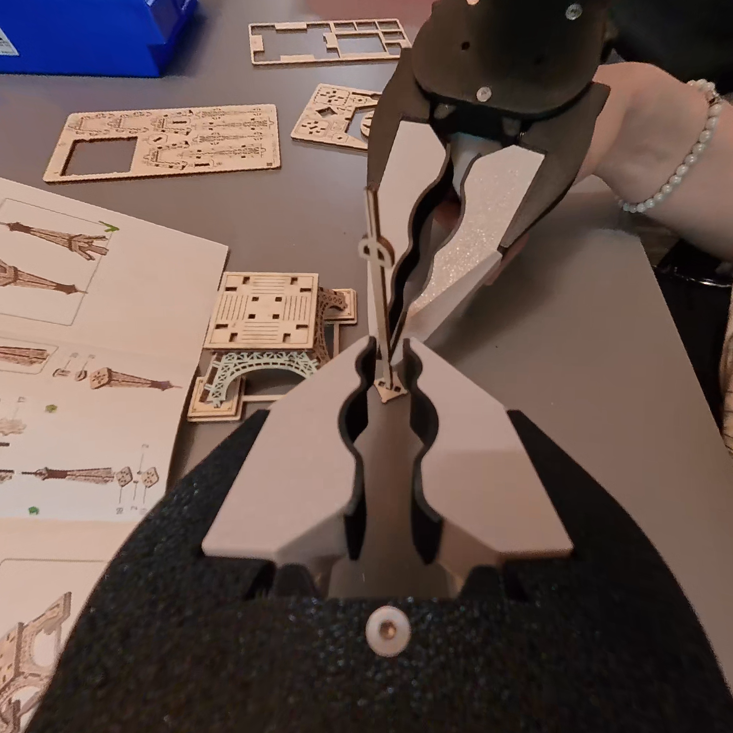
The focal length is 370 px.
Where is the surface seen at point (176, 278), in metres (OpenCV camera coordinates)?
(-0.109, -0.051, 0.225)

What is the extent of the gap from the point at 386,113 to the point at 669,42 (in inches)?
55.31

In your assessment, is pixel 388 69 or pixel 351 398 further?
pixel 388 69

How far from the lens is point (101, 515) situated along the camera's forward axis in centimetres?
16.4

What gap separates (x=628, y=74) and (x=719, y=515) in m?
0.227

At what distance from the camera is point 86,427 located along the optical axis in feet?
0.552

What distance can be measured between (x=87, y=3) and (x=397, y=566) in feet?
1.524

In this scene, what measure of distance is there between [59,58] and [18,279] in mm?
291

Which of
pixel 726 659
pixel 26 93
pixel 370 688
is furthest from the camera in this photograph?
pixel 26 93

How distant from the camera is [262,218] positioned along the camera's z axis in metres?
0.267

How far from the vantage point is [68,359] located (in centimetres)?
18.3

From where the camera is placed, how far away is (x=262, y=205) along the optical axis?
0.274 m

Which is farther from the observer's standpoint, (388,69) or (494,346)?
(388,69)

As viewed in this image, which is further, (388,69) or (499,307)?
(388,69)

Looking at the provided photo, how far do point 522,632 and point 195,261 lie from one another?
24.6cm

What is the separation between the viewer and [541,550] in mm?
61

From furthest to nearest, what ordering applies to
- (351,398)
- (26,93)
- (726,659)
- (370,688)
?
1. (26,93)
2. (726,659)
3. (351,398)
4. (370,688)

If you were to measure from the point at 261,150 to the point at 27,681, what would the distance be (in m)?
0.330

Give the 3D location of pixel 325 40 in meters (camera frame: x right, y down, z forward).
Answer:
(-0.040, -0.343, 0.405)

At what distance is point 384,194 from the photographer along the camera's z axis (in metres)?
0.161

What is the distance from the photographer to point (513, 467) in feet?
0.253

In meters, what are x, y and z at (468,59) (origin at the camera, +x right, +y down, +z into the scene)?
(0.042, -0.124, 0.150)

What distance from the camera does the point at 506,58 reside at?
14.6 cm
